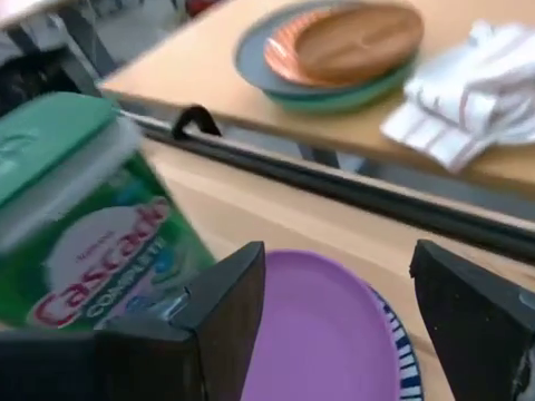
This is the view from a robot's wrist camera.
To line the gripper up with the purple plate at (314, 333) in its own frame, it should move 0.4 centimeters left and 14.2 centimeters down.
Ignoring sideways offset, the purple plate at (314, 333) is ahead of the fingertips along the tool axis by 13.3 centimeters.
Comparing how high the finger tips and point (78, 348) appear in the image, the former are higher.
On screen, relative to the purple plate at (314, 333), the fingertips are higher.
